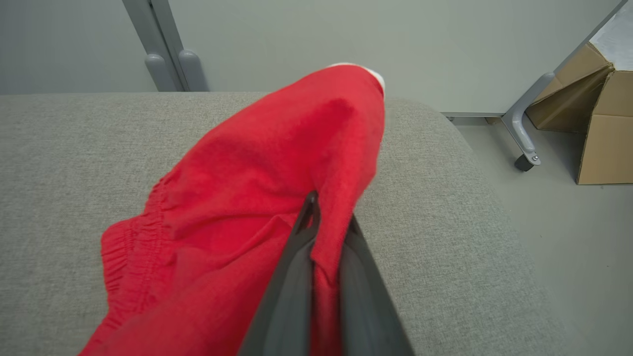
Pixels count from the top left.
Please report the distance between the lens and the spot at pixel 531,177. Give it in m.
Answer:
About 0.582 m
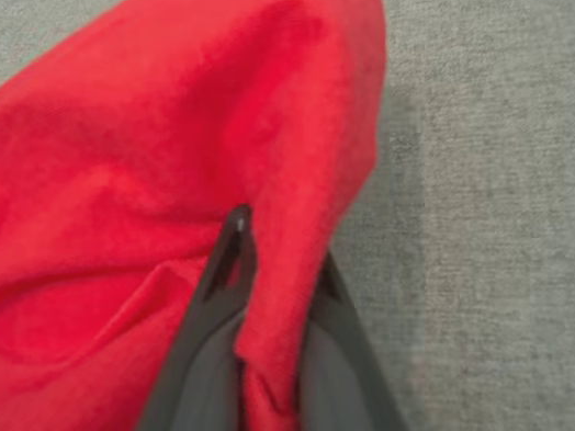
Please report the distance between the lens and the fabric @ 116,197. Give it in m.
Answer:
About 0.132 m
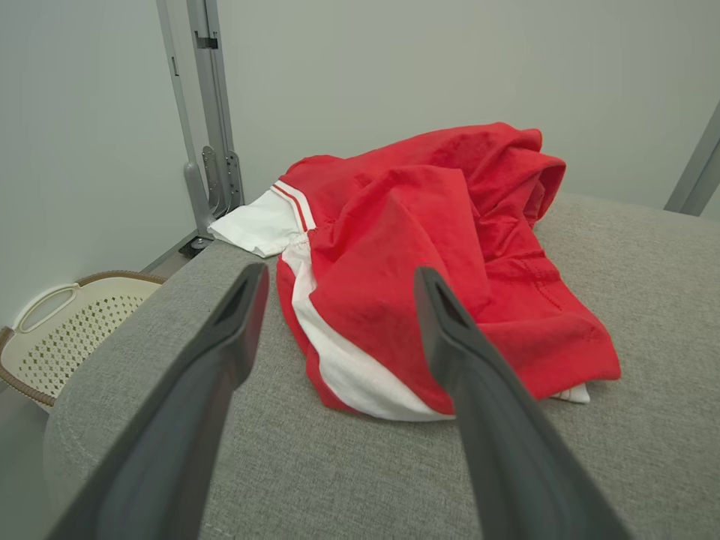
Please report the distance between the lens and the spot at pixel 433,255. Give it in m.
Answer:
About 0.189 m
